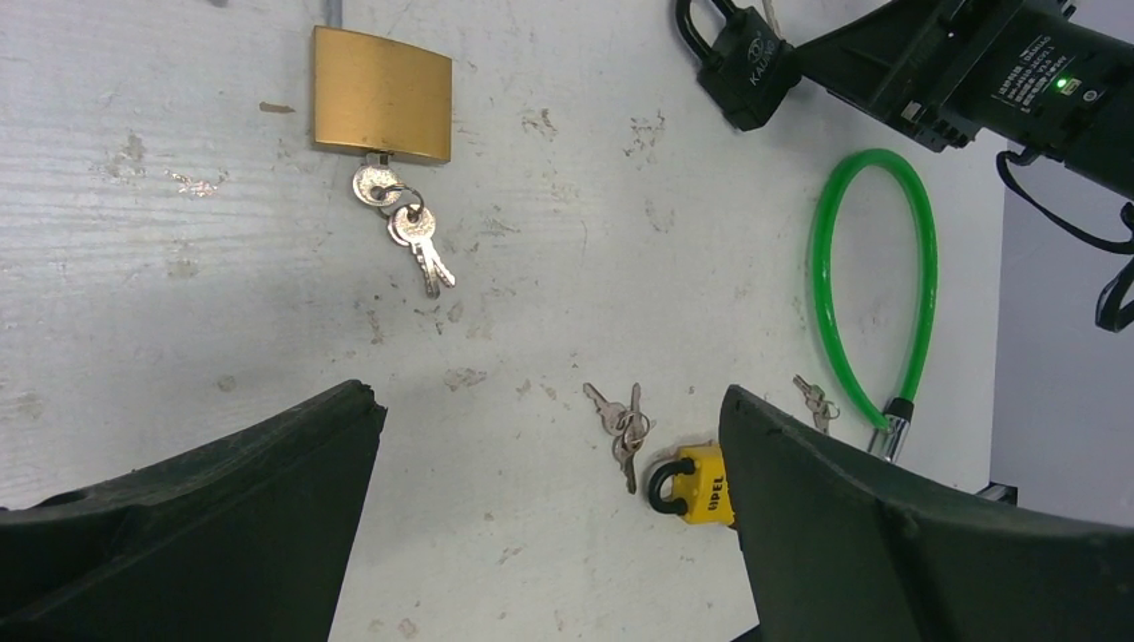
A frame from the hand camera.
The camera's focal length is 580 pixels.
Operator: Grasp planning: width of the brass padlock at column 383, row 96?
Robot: Best guess: 56 millimetres.
